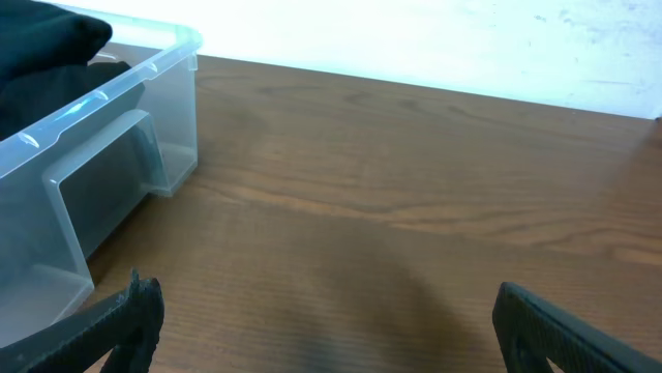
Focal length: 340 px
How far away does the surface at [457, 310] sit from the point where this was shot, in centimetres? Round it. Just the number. 27
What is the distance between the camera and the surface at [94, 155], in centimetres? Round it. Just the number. 22
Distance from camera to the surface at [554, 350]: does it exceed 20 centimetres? No.
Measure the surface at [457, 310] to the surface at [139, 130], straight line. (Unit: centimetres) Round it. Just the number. 29
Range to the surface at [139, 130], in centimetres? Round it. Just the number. 26
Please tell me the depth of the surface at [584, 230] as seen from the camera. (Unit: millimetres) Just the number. 348
